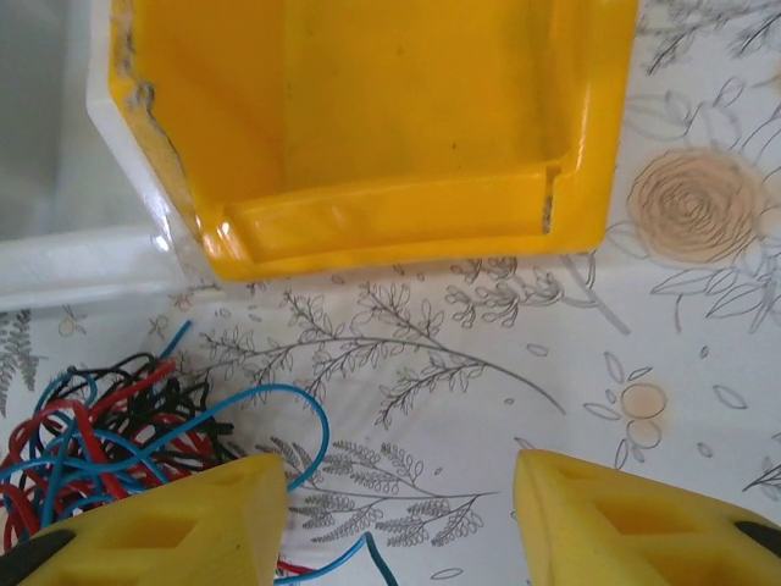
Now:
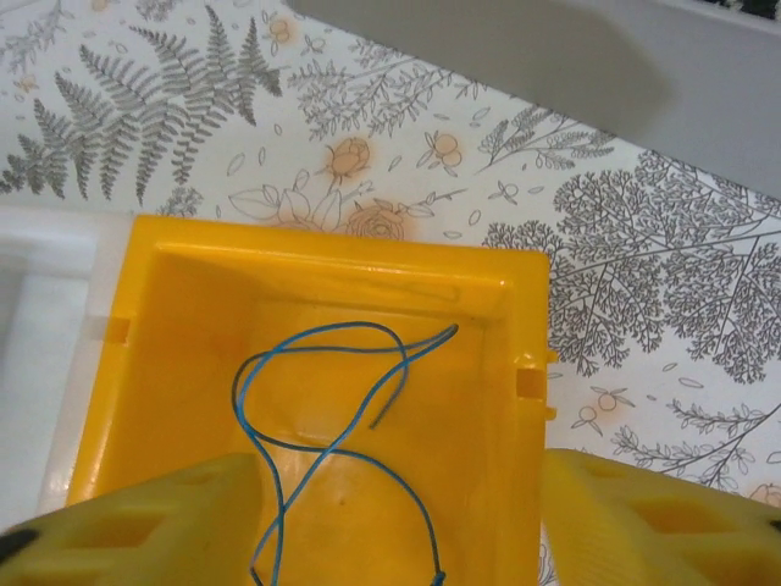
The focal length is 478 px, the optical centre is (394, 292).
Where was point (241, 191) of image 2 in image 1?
out of view
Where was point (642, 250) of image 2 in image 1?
out of view
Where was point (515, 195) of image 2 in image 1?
out of view
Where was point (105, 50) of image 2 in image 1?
out of view
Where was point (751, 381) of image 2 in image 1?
out of view
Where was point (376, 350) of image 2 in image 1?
out of view
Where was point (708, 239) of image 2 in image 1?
out of view
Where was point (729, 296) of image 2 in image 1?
out of view
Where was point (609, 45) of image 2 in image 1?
out of view
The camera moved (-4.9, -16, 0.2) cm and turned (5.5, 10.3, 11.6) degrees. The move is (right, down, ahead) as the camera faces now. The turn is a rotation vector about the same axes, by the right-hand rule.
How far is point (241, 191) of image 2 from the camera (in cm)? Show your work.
Same point in image 1: out of view, so can't triangulate
Depth by eye ≈ 22.6 cm
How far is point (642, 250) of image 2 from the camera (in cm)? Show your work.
Same point in image 1: out of view, so can't triangulate
Depth by eye ≈ 19.8 cm
